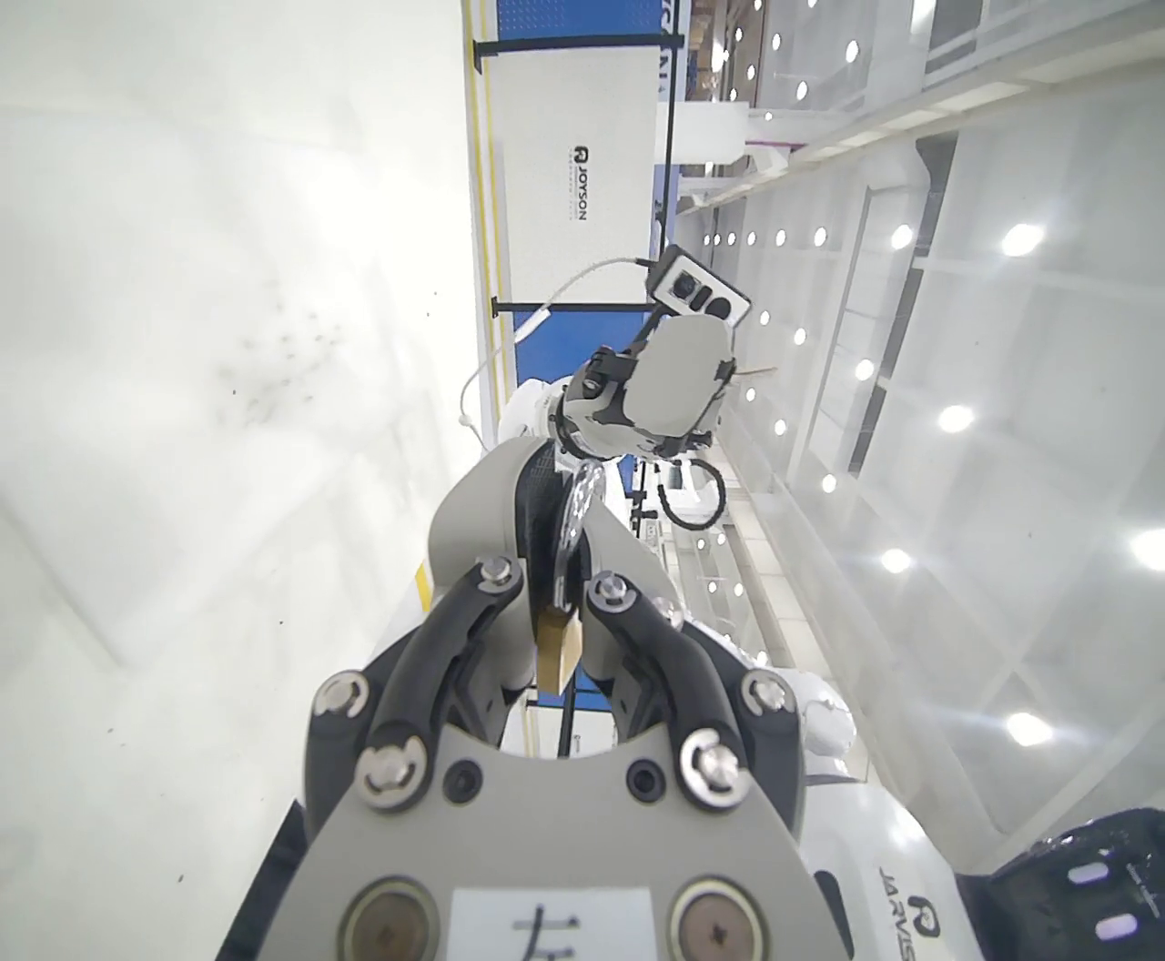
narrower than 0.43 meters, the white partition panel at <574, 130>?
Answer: No.
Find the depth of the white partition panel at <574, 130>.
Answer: 2.415 meters from the camera.
